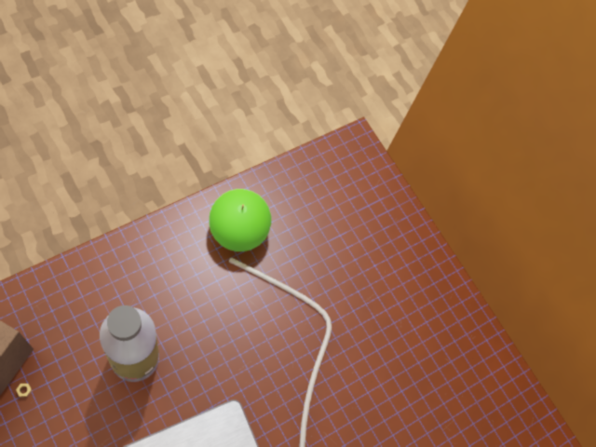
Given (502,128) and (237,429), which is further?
(502,128)

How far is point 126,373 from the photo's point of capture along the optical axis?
0.75 m

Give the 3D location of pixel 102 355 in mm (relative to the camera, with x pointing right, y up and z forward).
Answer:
(-213, -144, 800)

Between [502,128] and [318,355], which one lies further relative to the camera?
[502,128]

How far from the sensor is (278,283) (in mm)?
853

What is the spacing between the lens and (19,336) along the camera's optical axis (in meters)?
0.73

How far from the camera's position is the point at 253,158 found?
1.94 m

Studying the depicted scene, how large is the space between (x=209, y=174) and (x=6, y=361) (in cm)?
120.7

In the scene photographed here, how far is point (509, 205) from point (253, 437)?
441 millimetres

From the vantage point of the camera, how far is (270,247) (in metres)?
0.88

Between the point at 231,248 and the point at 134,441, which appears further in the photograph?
the point at 231,248

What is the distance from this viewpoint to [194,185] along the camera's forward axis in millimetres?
1888

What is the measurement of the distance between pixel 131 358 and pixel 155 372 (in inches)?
4.47

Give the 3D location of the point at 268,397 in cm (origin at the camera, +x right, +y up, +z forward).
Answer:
(-3.2, -19.2, 80.8)

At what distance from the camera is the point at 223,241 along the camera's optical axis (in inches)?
32.56

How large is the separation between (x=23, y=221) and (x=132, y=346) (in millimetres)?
1228

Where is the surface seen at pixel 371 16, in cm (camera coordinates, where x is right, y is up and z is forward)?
(21.8, 61.7, 217.7)

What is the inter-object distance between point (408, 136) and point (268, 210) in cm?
35.1

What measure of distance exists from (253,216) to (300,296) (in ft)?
0.37

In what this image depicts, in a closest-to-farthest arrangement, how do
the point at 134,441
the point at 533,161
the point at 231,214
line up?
the point at 134,441
the point at 231,214
the point at 533,161

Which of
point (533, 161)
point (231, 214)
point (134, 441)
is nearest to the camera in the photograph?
point (134, 441)

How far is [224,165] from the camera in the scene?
192.3 centimetres

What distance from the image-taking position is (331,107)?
6.683ft
